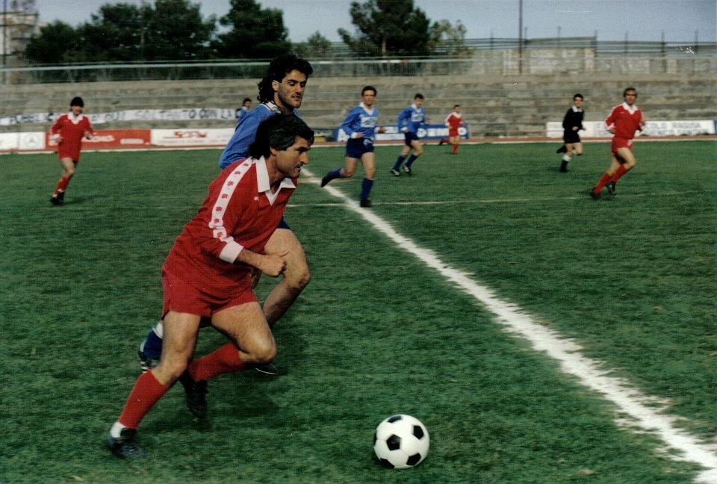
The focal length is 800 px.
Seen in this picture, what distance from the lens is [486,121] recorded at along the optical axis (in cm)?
4134

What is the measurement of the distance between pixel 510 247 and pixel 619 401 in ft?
16.2

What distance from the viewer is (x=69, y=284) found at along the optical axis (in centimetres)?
772

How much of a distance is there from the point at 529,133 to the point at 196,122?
16.9 metres

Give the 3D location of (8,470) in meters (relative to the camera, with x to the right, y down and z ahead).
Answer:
(-1.63, 1.07, 3.75)

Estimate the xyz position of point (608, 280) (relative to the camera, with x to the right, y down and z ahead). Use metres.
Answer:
(2.33, 0.36, 7.51)

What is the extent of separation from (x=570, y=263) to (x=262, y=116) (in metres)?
4.12

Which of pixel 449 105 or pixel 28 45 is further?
pixel 28 45

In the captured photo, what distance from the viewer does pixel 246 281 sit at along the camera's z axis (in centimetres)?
425

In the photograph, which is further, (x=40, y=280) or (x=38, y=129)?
(x=38, y=129)

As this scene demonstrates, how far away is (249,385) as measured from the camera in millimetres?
4910

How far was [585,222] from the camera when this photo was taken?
36.3ft

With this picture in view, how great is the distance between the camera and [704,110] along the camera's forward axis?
43281mm

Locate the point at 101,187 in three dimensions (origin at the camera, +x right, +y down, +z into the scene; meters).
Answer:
(-5.36, -1.13, 16.75)

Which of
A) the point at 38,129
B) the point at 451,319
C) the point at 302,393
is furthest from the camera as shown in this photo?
the point at 38,129

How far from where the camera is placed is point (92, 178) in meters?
19.1

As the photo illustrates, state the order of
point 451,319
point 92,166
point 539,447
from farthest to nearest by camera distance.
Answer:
point 92,166 → point 451,319 → point 539,447

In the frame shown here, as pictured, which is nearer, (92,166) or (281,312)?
(281,312)

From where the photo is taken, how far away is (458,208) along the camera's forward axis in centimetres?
1274

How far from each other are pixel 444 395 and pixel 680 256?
5.03 metres

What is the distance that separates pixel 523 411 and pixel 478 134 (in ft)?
122

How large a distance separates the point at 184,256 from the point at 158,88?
135ft

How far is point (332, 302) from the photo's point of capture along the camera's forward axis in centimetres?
691
